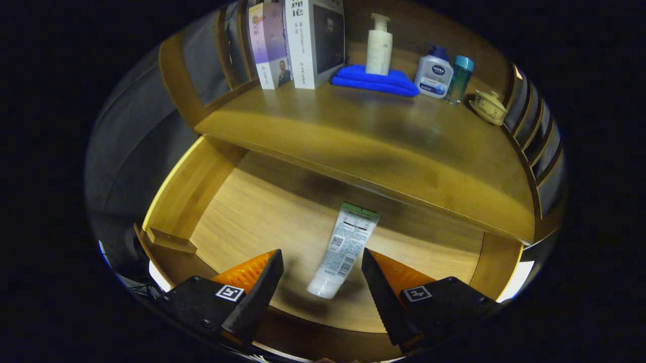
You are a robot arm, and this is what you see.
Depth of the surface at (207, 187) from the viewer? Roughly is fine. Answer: 219 mm.
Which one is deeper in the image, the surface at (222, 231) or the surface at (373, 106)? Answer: The surface at (222, 231).
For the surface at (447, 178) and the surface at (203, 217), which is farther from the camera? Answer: The surface at (203, 217).
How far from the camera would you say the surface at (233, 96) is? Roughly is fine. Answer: 207 mm.
